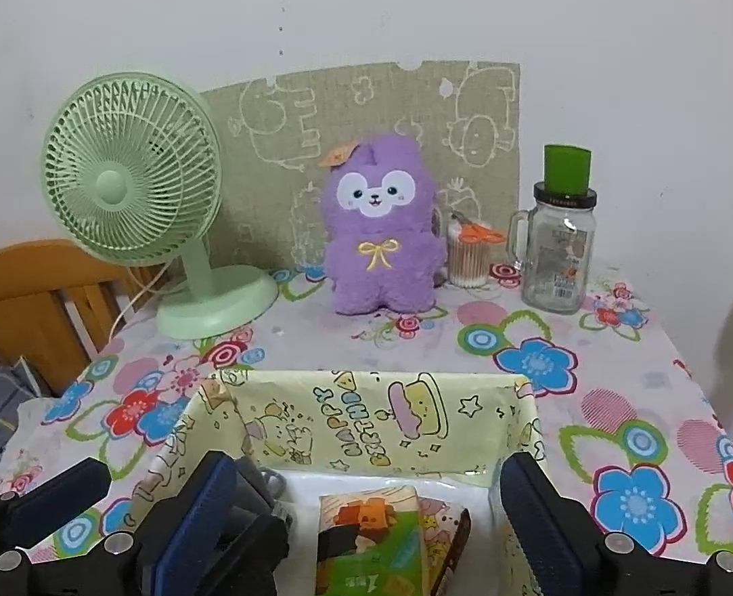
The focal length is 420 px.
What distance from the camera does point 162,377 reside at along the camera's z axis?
41.5 cm

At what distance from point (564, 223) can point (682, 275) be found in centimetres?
33.9

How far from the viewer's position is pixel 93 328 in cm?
69.7

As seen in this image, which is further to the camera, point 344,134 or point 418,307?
point 344,134

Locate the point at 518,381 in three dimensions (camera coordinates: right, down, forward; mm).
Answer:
(84, 45, 217)

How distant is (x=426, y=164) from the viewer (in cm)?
53.3

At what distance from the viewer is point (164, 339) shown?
0.484 metres

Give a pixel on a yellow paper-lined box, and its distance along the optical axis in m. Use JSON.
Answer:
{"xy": [371, 382], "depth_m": 0.232}

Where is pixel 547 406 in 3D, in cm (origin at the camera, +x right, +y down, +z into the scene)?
(15.5, 8.9, 32.4)

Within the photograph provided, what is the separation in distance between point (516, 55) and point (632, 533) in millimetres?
524

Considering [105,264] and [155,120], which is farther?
[105,264]

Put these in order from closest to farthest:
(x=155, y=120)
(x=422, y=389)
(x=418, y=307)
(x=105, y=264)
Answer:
(x=422, y=389) < (x=155, y=120) < (x=418, y=307) < (x=105, y=264)

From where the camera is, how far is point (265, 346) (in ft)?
1.471

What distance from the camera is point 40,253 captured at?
2.042ft

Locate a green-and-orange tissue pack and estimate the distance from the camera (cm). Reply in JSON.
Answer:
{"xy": [371, 555], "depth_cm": 17.0}

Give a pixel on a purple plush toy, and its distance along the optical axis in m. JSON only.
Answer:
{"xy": [378, 230], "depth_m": 0.457}

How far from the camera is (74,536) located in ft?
0.761

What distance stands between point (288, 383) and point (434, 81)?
42.7cm

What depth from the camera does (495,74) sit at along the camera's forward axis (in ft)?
1.512

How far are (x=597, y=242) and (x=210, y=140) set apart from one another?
0.522 metres
